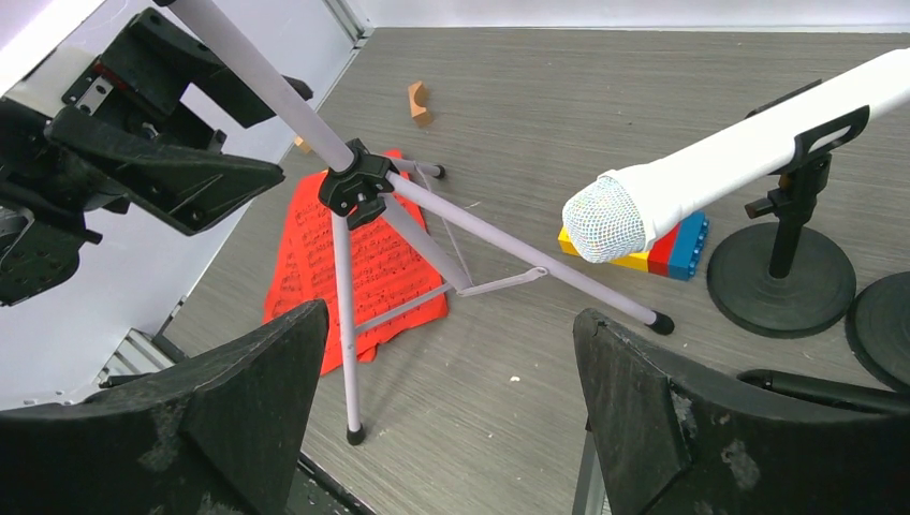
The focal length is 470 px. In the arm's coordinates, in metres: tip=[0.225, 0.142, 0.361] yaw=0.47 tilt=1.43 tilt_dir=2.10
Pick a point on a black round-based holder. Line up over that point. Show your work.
Black round-based holder: pixel (780, 279)
Spot straight below the gripper: (606, 457)
Error right in the image ≈ 0.180 m
Error up in the image ≈ 0.137 m
Image right, in the arm's axes = (cos(yaw), sin(yaw)) = (cos(0.47), sin(0.47)) = (0.892, 0.453)
Image up, in the arm's axes = (-sin(yaw), cos(yaw)) = (-0.453, 0.892)
Move = error right × image right + error up × image up = 0.180 × (0.892, 0.453) + 0.137 × (-0.453, 0.892) = (0.098, 0.204) m
New position = tip + move = (0.225, 0.142) + (0.098, 0.204) = (0.323, 0.346) m
Distance to move = √(0.098² + 0.204²) = 0.226 m
Lined up before moving (within 0.02 m)? 0.226 ≥ 0.02, so no
